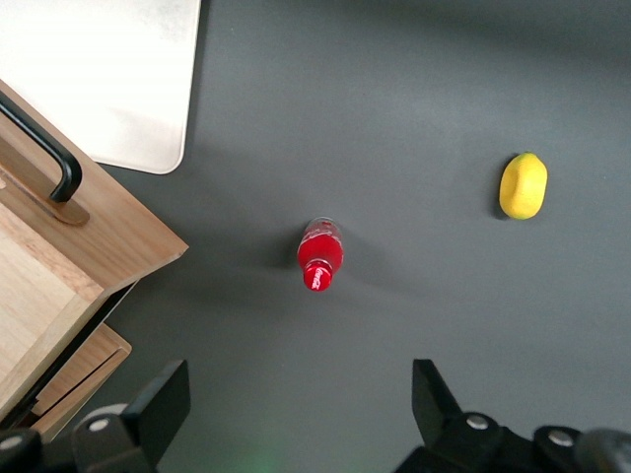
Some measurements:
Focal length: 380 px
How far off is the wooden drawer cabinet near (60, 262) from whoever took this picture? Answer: 23.9 centimeters.
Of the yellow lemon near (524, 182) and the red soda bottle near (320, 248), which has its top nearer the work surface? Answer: The yellow lemon.
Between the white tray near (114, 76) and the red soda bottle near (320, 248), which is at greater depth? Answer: The white tray.
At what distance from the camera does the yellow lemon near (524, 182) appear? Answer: 47.2 centimeters.
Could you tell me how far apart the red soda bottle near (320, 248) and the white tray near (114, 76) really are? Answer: 37.0 centimeters.
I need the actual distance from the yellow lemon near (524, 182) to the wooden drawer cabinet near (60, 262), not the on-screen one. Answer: 48.8 centimeters.
